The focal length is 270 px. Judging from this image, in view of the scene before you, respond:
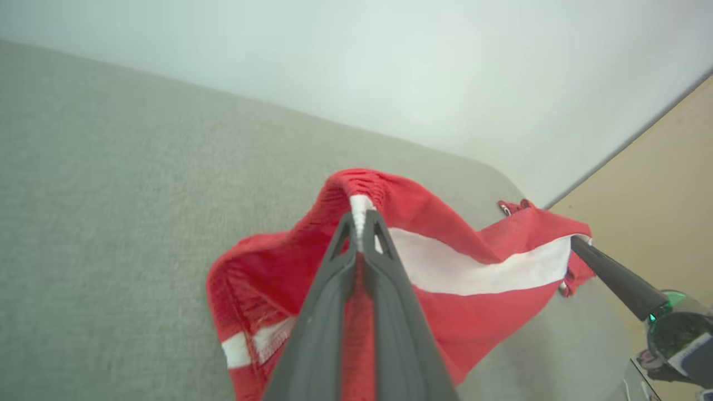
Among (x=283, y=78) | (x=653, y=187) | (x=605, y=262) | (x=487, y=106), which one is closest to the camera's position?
(x=605, y=262)

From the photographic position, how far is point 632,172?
1.051 metres

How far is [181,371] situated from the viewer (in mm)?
157

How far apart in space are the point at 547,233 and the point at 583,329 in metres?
0.259

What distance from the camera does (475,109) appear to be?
0.743 metres

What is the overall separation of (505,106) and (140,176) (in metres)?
0.861

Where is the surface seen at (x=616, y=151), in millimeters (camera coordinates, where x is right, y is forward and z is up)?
(1152, 1142, 265)

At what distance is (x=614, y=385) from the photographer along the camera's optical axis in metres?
0.351

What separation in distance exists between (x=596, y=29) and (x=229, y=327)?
1017 millimetres

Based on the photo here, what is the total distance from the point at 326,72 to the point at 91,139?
1.423 feet

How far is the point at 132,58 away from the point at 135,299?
18.88 inches

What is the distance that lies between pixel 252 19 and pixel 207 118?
263mm

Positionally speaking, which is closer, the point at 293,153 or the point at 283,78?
the point at 293,153

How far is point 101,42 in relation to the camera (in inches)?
15.86

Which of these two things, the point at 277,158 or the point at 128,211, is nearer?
the point at 128,211

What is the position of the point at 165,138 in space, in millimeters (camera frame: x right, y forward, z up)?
(-189, 257, 71)

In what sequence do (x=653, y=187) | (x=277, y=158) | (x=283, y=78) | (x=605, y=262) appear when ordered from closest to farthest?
(x=605, y=262) → (x=277, y=158) → (x=283, y=78) → (x=653, y=187)

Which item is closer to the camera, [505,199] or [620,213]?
[505,199]

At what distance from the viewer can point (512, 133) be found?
0.859 metres

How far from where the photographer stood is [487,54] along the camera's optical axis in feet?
2.059

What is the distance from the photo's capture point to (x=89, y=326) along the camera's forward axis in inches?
5.81

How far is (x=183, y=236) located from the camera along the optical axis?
0.203 metres

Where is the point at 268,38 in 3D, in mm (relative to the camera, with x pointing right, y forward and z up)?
(-162, 477, 313)
